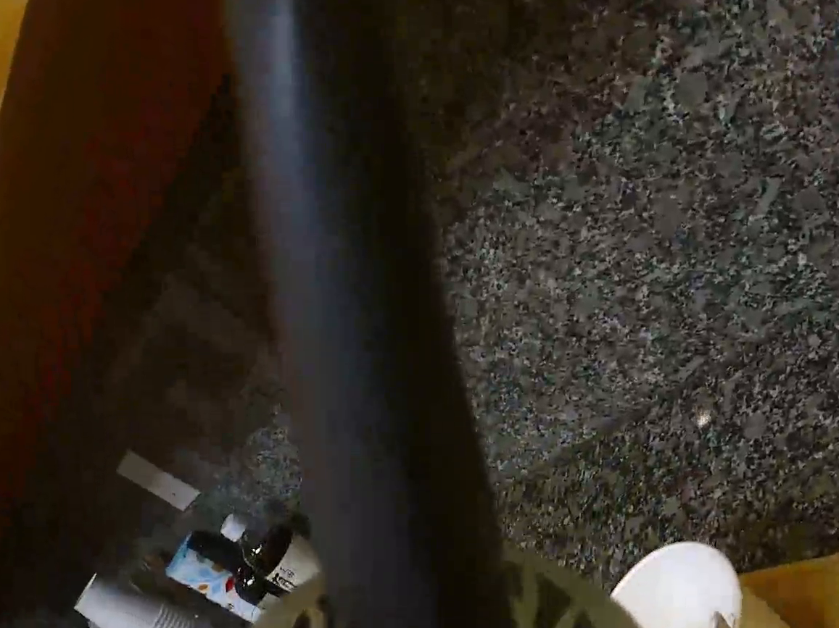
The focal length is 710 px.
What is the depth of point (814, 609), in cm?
37.0
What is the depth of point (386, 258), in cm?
8.0
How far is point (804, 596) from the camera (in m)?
0.381
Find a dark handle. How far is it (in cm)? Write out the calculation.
Position in the image: (399, 495)
Edge pixels: (292, 422), (463, 385)
Size in the image = sqrt((463 - 292)**2 + (422 - 385)**2) = 175 px
True size ~ 2.1 cm
Depth = focal length * true size / size in the image = 710 * 2.1 / 175 = 8.5 cm
